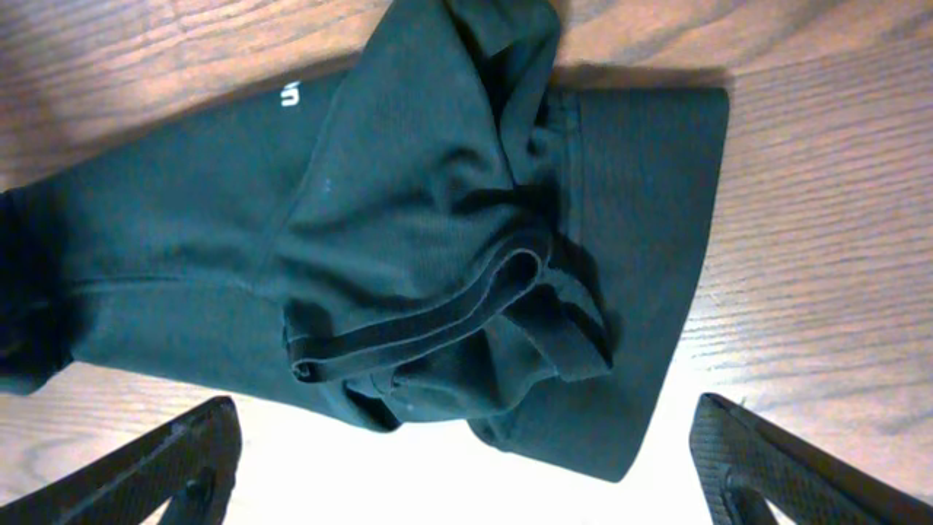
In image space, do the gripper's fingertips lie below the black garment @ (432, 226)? yes
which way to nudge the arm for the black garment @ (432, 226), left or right left
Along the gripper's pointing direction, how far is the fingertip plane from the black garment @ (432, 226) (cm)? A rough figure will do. 15
